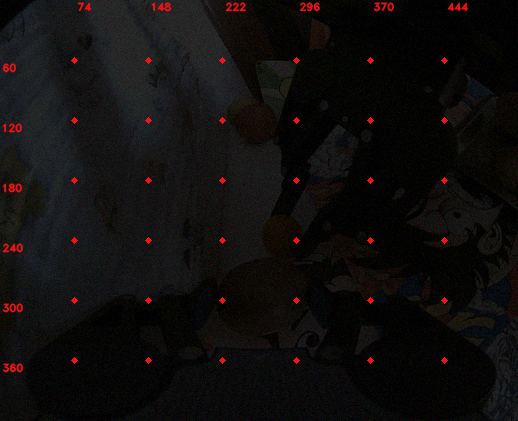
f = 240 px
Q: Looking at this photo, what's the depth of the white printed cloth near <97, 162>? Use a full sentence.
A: In camera coordinates, the white printed cloth near <97, 162> has a depth of 0.095 meters.
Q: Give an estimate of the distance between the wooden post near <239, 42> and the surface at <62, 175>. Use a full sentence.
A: The wooden post near <239, 42> and the surface at <62, 175> sit about 0.392 meters from each other.
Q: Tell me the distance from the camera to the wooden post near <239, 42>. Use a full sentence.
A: Measured from the camera, the wooden post near <239, 42> is 0.326 meters away.
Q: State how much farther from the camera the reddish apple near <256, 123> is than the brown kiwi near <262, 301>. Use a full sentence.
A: Along the optical axis, the reddish apple near <256, 123> lies beyond the brown kiwi near <262, 301> by 0.205 meters.
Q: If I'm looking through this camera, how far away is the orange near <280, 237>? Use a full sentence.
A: The distance from the camera to the orange near <280, 237> comes out to 0.201 meters.
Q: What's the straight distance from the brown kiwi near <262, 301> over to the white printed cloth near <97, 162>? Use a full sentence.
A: The brown kiwi near <262, 301> and the white printed cloth near <97, 162> sit about 0.112 meters from each other.
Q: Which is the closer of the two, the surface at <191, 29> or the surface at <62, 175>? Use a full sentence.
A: Of the surface at <191, 29> and the surface at <62, 175>, the camera is closer to the surface at <62, 175>.
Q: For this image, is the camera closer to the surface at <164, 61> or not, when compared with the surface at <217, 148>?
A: yes
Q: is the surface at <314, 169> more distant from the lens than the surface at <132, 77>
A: yes
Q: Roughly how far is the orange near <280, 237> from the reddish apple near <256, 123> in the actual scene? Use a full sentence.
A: The distance of the orange near <280, 237> from the reddish apple near <256, 123> is about 0.203 meters.
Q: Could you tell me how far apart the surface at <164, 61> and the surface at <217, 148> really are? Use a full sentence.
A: The direct distance between the surface at <164, 61> and the surface at <217, 148> works out to 0.152 meters.
